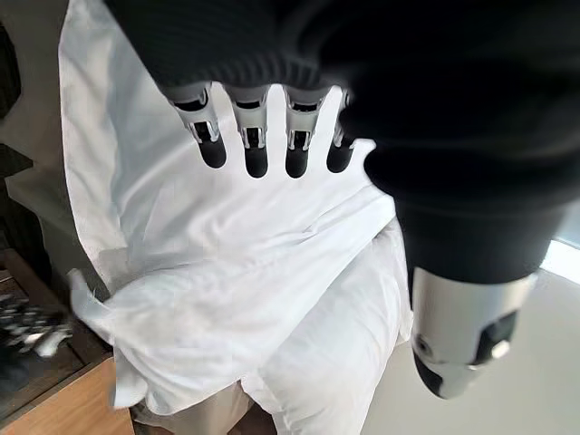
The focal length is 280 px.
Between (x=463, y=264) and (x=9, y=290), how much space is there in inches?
27.92

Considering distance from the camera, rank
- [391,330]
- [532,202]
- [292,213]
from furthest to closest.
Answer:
[391,330] → [292,213] → [532,202]

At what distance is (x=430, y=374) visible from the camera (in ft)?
0.275

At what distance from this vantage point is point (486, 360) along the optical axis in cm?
7.3

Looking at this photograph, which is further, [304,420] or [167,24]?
[304,420]

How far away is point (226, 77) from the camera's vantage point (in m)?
0.074

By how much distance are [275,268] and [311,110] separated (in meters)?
0.242

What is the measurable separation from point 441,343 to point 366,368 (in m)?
0.608

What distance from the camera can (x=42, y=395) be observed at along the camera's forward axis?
15.03 inches

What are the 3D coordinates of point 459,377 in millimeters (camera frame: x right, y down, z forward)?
(47, 41, 79)

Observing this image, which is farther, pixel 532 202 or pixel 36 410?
pixel 36 410

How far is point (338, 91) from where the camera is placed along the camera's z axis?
0.955 feet

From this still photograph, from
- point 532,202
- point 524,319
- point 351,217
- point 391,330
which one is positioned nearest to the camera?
point 532,202

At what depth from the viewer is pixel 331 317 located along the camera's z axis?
59.3cm

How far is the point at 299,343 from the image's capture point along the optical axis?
1.742 feet

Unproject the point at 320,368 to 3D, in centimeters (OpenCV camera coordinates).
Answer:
(4.9, 26.0, 53.8)

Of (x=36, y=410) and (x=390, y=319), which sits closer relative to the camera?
(x=36, y=410)

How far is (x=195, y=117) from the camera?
0.429ft

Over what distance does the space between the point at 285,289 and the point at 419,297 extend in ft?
1.005

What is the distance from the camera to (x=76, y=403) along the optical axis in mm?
429

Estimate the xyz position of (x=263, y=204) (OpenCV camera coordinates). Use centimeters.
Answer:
(-3.3, -3.0, 29.7)

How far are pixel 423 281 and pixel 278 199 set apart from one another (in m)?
0.250

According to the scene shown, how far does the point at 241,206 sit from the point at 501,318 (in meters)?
0.239
